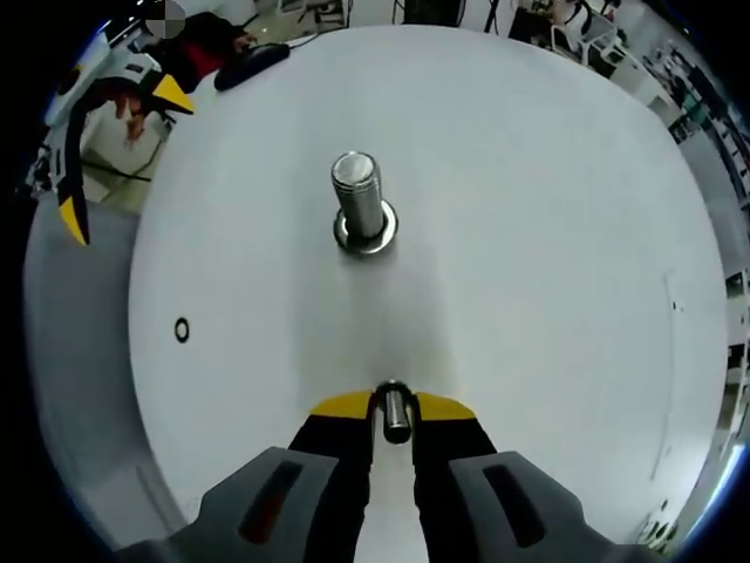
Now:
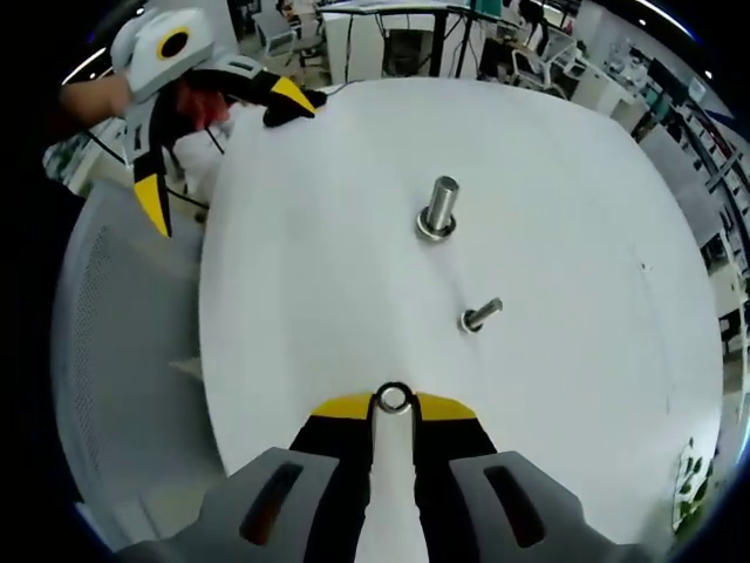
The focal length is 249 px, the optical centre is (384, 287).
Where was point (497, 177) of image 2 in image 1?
[496, 153]
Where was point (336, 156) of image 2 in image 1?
[273, 123]
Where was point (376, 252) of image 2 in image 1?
[284, 266]
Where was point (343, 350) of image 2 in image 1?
[238, 391]
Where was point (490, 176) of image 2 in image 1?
[485, 150]
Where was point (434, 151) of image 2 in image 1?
[405, 111]
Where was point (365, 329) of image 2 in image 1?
[259, 371]
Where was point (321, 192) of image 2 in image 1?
[241, 175]
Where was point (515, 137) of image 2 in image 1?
[532, 102]
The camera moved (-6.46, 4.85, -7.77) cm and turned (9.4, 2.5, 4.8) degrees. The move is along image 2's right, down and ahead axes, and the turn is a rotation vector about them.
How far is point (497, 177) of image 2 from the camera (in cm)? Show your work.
In image 1: (496, 153)
Lens distortion: too large to triangulate
Estimated depth ≈ 26.5 cm
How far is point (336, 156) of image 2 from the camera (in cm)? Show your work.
In image 1: (273, 123)
Lens distortion: too large to triangulate
Estimated depth ≈ 27.5 cm
